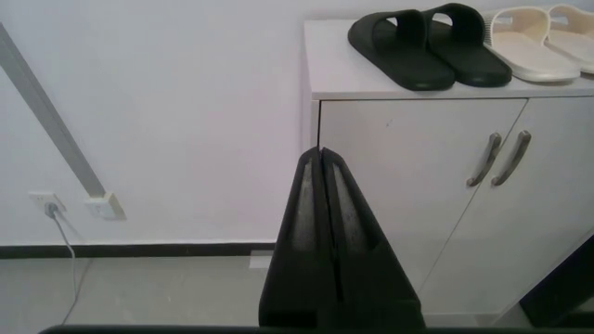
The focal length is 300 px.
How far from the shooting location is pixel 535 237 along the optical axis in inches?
22.54

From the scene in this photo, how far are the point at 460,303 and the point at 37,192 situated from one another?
1.191 m

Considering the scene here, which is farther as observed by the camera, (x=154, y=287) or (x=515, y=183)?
(x=154, y=287)

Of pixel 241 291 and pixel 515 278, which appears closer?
pixel 515 278

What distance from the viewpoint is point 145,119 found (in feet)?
2.302

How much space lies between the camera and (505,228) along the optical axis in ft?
1.801

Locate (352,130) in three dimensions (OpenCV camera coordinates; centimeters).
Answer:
(7.2, -5.1, 38.2)

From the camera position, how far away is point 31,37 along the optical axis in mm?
581

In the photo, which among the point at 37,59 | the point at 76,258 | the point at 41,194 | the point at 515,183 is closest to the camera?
the point at 515,183

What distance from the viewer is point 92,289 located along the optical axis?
0.976m

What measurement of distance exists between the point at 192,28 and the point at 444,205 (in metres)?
0.558

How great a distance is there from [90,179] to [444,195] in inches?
33.59

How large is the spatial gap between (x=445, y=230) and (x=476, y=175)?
0.136m

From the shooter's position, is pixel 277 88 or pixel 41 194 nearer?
pixel 277 88

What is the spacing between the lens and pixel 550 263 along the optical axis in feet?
2.075

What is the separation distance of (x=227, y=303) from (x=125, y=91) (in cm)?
68.3

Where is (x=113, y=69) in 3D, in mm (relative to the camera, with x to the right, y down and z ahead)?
(-374, -211, 622)

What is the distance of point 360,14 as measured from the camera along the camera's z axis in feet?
1.876

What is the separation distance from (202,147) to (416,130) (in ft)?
1.760

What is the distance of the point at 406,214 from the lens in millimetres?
507

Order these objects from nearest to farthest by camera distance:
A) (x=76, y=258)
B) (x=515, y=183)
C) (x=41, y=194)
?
(x=515, y=183) → (x=41, y=194) → (x=76, y=258)

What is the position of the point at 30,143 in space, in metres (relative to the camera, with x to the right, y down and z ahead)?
(-0.649, -0.068, 0.737)

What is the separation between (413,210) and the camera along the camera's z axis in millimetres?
500
